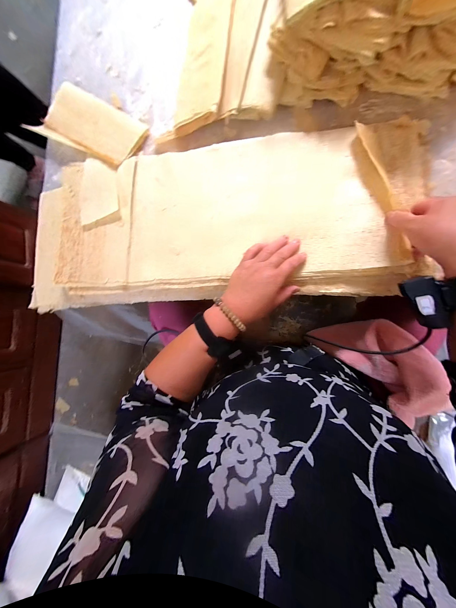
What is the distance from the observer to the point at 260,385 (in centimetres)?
29.4

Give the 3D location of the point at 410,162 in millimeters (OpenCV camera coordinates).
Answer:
(319, -247, 345)

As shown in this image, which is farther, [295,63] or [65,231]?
[65,231]

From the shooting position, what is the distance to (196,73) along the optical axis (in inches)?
15.01

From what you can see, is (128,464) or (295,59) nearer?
(128,464)

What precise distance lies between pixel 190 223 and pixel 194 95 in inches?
9.78

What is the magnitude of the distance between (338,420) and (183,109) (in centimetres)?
58.6

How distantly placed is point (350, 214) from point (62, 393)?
127.3cm

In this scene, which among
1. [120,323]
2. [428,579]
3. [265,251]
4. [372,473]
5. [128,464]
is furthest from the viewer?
[120,323]

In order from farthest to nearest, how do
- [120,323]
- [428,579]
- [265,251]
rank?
[120,323] → [265,251] → [428,579]

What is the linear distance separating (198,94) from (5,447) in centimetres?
131.4

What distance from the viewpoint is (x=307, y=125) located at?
1.243 ft

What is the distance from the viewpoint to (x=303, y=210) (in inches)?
14.06

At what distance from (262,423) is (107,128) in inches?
25.01

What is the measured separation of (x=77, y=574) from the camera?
15.0 centimetres

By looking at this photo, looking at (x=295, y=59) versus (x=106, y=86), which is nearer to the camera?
(x=295, y=59)

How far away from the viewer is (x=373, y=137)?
349mm

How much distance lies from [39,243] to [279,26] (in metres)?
0.61

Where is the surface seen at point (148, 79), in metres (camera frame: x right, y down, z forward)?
(-0.176, -0.499, 0.439)

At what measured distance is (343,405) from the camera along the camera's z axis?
237mm

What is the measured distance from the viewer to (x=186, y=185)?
0.39 m

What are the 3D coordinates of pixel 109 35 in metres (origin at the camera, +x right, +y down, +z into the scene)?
(-0.279, -0.631, 0.463)

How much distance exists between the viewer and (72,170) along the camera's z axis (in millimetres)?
416
